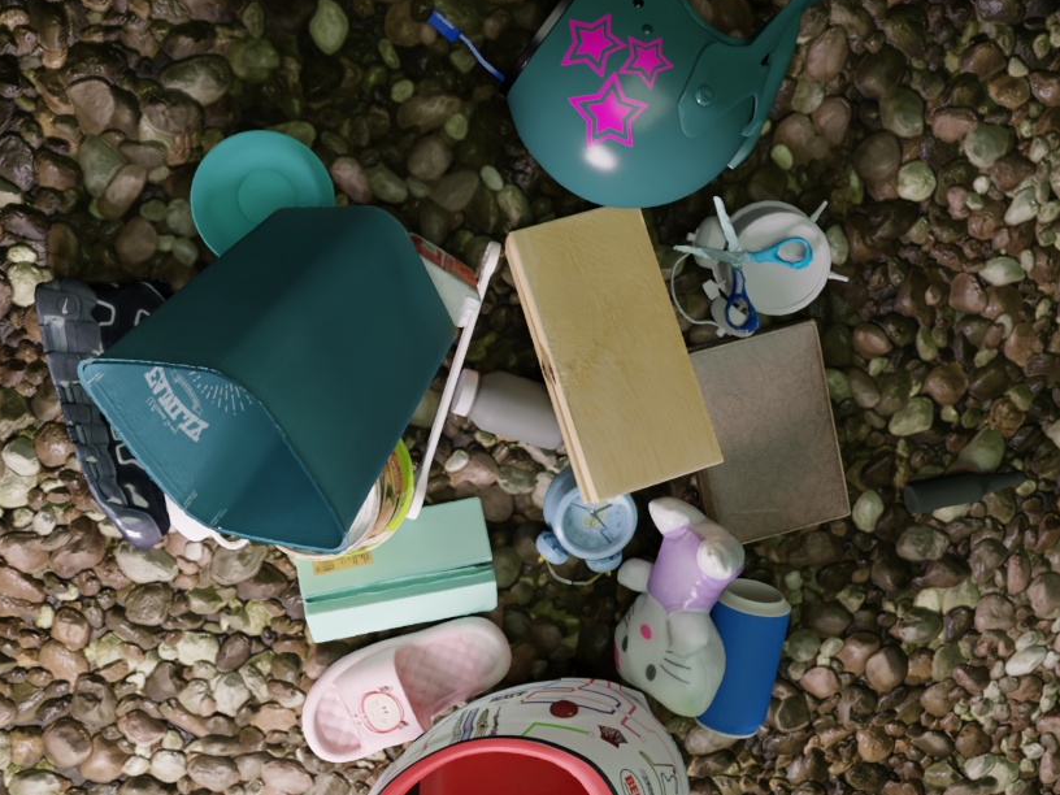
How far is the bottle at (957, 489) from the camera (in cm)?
122.5
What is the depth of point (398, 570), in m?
1.124
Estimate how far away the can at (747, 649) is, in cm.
121.2
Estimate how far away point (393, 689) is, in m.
1.155
